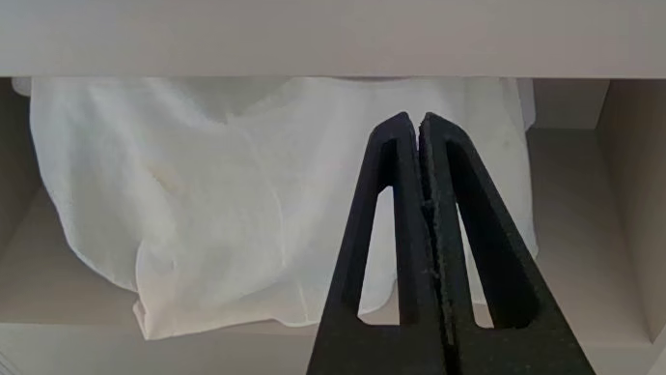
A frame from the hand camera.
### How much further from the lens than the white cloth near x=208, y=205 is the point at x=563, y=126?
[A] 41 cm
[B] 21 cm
B

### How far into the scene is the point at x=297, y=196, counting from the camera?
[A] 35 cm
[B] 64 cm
B

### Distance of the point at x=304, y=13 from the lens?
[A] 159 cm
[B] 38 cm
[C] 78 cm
B

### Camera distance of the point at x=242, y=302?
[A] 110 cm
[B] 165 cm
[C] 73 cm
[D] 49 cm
C

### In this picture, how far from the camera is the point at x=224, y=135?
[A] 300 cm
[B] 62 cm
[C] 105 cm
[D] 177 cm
B

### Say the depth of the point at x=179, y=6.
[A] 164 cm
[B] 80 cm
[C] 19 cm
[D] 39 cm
D

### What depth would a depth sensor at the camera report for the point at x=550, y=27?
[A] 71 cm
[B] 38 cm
B

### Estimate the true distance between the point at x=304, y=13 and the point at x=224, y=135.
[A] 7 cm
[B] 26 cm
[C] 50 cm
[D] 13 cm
B

